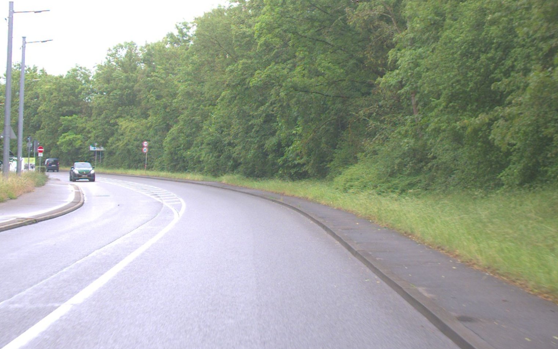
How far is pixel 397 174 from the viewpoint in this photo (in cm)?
4597

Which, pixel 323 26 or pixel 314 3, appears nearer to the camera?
pixel 314 3

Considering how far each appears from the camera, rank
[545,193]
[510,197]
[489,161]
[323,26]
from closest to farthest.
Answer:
1. [545,193]
2. [510,197]
3. [489,161]
4. [323,26]

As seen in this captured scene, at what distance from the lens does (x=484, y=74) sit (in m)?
33.9

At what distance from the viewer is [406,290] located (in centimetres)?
1495

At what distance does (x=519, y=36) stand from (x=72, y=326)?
22600mm

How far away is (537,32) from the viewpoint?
2614 cm

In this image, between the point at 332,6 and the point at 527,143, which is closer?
the point at 527,143

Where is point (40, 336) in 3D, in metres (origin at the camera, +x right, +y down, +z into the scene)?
(-2.12, 1.43, 11.16)

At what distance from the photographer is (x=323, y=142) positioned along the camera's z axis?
2787 inches

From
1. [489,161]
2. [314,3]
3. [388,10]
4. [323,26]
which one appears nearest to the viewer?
[489,161]

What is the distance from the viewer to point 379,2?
58986 millimetres

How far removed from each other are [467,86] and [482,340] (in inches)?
969

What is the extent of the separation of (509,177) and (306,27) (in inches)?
1083

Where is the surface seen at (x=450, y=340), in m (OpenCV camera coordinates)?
(1.49, 1.43, 11.01)

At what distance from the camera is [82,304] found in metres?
13.8

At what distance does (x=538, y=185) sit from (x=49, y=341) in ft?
75.5

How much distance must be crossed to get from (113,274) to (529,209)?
1230 centimetres

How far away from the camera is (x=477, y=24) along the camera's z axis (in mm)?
33542

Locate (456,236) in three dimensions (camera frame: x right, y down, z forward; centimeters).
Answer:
(289, 100, 2065)

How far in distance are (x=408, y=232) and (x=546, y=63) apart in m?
6.93

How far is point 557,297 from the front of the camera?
1353 cm

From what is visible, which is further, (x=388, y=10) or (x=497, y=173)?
(x=388, y=10)
